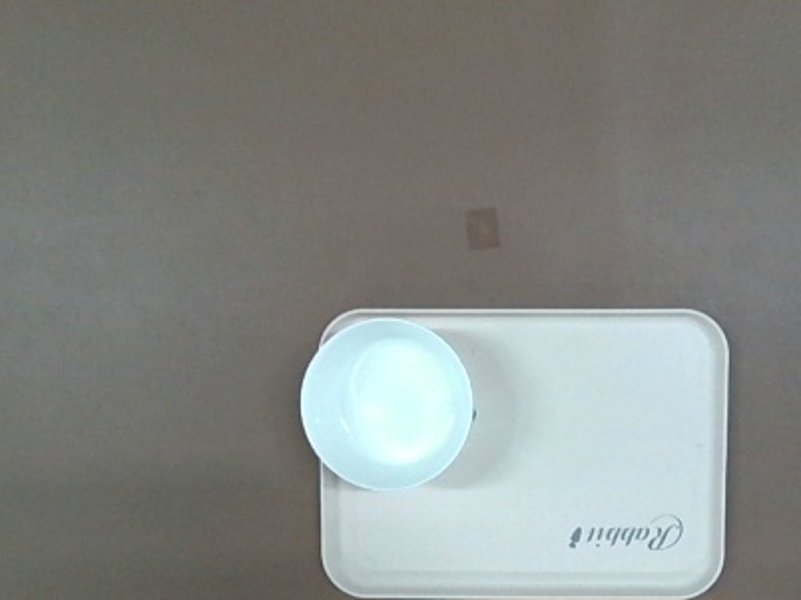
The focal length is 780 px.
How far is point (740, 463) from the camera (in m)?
0.59
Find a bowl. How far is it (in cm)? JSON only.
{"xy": [387, 393], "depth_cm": 56.9}
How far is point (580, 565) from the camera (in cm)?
59.2
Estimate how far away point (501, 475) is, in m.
0.59
